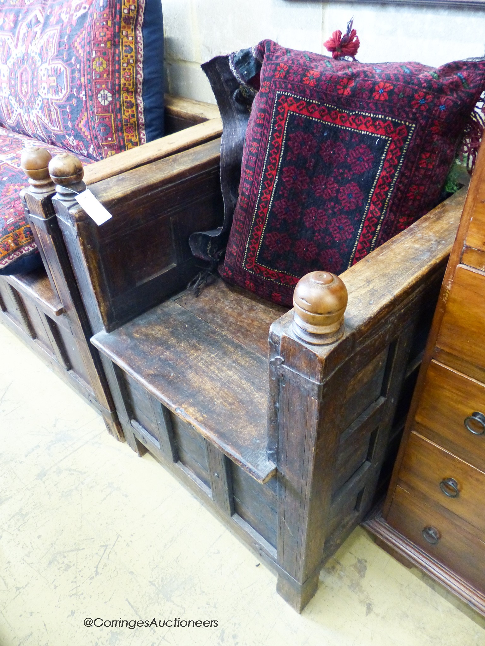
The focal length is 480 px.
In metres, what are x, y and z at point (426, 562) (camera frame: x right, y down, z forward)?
(0.41, 0.54, 1.07)

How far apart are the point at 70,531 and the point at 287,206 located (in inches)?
39.3

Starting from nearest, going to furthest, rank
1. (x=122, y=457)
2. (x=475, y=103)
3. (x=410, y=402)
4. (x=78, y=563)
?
(x=475, y=103) < (x=410, y=402) < (x=78, y=563) < (x=122, y=457)

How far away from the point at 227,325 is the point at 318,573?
59cm

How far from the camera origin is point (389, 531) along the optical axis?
1133 millimetres

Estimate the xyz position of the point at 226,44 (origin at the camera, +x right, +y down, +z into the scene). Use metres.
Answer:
(-0.05, -0.80, 1.37)

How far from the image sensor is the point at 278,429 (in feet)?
2.51

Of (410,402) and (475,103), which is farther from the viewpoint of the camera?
(410,402)

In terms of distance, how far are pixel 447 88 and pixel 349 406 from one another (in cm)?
56

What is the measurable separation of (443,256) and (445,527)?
0.58m

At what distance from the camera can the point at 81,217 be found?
94 centimetres

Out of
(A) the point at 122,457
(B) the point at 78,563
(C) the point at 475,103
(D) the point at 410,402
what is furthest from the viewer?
(A) the point at 122,457

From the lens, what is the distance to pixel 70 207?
0.95 metres

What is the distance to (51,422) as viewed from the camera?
60.4 inches

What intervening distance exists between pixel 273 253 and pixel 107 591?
888mm

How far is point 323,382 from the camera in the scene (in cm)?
63

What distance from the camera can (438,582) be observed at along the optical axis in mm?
1053

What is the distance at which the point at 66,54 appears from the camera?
1.37 metres

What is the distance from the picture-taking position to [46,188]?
1.01 meters

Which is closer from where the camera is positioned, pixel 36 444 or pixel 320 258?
pixel 320 258

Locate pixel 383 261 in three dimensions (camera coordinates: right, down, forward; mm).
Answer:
(229, -99, 773)

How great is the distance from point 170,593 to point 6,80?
1677mm

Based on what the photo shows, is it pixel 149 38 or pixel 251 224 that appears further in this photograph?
pixel 149 38
